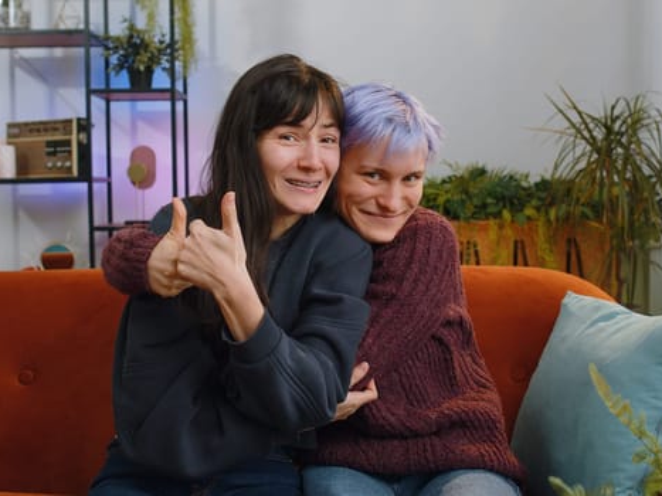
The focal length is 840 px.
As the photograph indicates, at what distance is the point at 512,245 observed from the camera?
136 inches

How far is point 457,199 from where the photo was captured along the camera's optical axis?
344 cm

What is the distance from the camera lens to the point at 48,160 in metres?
4.09

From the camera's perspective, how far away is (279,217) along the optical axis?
1.47 metres

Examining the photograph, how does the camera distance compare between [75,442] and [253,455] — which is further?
[75,442]

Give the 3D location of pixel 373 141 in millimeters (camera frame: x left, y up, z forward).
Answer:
(-74, 186, 1464)

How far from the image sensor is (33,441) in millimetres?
1762

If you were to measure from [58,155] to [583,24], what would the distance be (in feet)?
8.66

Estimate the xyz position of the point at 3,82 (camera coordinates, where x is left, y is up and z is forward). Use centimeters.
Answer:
(172, 87, 440)

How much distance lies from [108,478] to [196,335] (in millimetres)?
310

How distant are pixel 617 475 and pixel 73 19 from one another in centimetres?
387

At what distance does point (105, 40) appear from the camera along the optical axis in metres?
4.17

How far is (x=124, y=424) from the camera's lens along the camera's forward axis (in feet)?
4.38

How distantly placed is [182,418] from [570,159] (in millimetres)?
3219

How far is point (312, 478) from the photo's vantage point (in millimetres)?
1390

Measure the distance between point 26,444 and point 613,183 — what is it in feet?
7.81

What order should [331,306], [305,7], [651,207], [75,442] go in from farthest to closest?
[305,7], [651,207], [75,442], [331,306]

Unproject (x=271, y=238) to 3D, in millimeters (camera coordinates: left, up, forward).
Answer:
(103, 16, 1461)

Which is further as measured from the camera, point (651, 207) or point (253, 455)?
point (651, 207)

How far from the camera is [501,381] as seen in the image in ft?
5.77

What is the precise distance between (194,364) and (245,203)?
0.27m

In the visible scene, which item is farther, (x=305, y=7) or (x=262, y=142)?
(x=305, y=7)

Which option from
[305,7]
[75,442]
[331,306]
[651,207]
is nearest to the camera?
[331,306]
